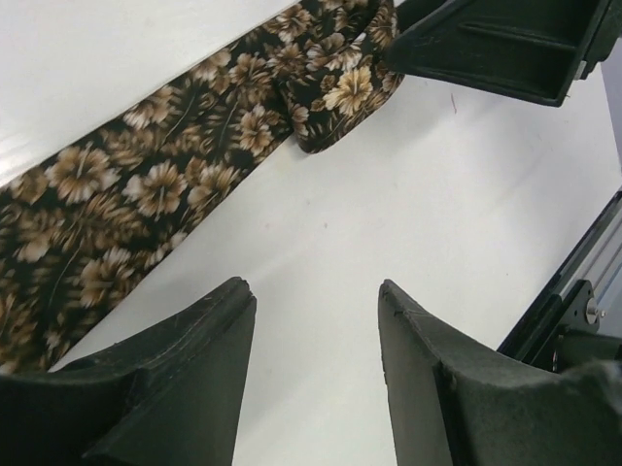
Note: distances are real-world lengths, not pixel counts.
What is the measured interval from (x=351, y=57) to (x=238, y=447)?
0.214 metres

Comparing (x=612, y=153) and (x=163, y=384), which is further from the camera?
(x=612, y=153)

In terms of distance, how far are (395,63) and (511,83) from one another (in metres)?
0.055

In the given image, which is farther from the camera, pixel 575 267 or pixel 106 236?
pixel 575 267

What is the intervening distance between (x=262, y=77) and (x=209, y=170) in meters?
0.060

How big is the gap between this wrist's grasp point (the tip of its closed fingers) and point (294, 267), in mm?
96

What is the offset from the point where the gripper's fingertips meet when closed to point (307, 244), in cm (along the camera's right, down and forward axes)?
(-0.3, -1.2, 10.0)

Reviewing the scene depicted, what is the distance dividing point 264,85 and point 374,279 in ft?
0.457

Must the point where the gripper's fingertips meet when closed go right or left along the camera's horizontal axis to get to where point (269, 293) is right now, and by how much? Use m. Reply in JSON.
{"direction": "left", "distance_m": 0.024}

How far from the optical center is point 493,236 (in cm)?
36.3

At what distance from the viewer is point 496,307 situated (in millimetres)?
366

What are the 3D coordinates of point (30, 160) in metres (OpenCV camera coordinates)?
(-0.112, -0.029, 0.172)

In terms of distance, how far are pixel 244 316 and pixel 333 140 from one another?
130 millimetres

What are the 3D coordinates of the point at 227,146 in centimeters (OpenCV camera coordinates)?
(-4.2, -4.4, 21.6)

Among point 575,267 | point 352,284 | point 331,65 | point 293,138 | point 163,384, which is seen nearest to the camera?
point 163,384

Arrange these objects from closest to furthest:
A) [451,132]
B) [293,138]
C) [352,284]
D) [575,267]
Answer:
[293,138], [352,284], [451,132], [575,267]

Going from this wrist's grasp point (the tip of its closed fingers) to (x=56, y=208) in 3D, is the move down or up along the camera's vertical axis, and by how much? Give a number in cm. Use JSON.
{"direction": "up", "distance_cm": 2.8}

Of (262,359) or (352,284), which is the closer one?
(262,359)

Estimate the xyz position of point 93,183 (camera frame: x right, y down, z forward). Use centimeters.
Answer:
(-9.1, -2.1, 18.1)

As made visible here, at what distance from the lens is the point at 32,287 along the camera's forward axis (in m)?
0.167

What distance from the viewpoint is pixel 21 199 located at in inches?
6.58

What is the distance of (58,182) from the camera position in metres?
0.174

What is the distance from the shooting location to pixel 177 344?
0.088 meters

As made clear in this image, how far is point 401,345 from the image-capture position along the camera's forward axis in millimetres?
95

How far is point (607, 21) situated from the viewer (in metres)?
0.173

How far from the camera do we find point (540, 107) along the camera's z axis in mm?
411

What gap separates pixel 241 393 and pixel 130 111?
0.135m
